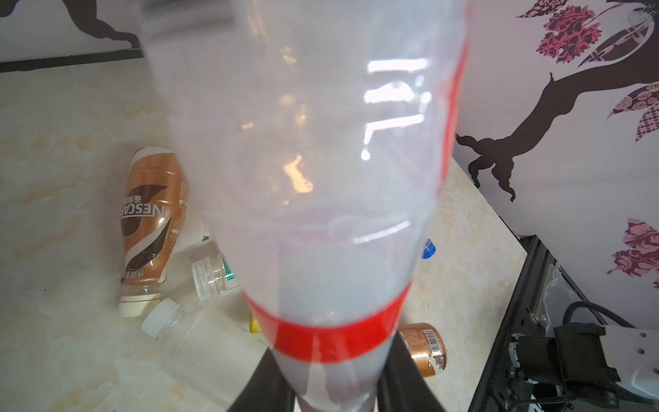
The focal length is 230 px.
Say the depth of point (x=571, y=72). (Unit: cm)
about 44 centimeters
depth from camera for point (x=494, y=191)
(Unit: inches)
about 25 inches
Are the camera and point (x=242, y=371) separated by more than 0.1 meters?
yep
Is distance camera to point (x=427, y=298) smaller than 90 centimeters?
yep
